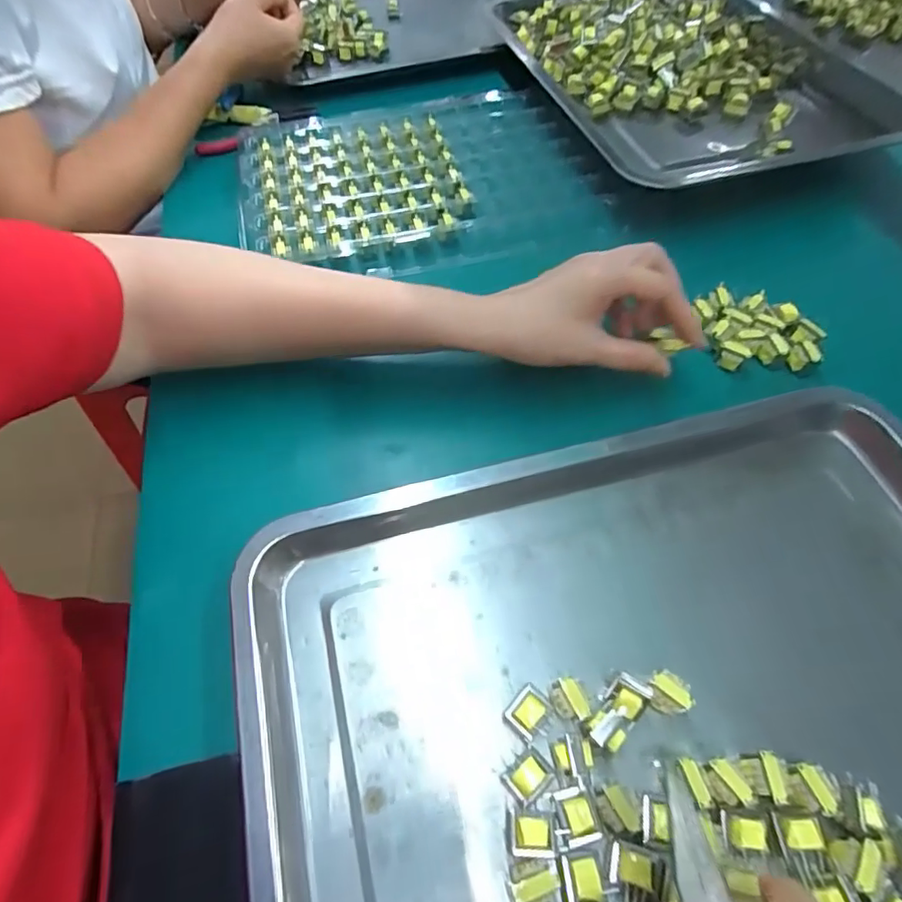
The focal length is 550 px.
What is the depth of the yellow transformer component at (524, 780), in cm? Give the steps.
Edge pixels: (509, 792), (544, 759)
Real size ≈ 2.2 cm
Size in the image = √((544 - 509)² + (792 - 759)²) = 48 px
Depth = focal length · real size / size in the image = 550 · 2.2 / 48 = 25.2 cm
